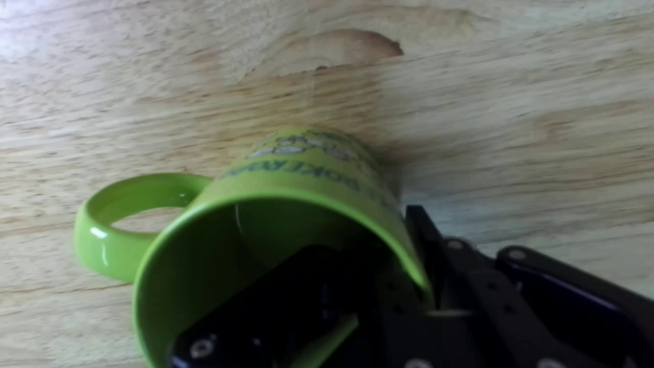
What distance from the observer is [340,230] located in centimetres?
19.7

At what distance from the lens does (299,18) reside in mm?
166

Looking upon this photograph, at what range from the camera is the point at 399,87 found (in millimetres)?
175

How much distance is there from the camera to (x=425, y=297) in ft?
0.342

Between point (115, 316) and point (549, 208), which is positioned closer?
point (549, 208)

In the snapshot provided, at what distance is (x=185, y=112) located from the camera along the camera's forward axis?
181 mm

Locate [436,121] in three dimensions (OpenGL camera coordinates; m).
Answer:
(0.051, 0.031, -0.180)

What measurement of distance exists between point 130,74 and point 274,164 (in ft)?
0.347

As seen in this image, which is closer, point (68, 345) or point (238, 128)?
point (238, 128)

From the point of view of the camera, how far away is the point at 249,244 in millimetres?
197

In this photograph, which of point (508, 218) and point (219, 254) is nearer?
point (219, 254)

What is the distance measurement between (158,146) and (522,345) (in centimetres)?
17.4

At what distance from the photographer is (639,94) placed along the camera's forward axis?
17.3cm

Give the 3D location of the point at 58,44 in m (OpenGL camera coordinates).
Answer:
(-0.124, 0.065, -0.172)

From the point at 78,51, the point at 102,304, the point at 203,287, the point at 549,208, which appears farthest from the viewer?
the point at 102,304

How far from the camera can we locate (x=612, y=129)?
17.9 centimetres

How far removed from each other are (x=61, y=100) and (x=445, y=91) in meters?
0.183

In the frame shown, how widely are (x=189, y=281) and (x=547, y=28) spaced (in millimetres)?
184

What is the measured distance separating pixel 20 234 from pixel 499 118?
258 mm

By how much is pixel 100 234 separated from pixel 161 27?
0.321ft

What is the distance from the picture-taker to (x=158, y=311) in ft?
0.404

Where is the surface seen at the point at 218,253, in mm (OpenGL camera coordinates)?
(-49, -30, -168)

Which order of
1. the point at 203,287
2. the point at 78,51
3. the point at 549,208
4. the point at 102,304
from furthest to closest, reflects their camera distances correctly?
the point at 102,304 → the point at 549,208 → the point at 78,51 → the point at 203,287
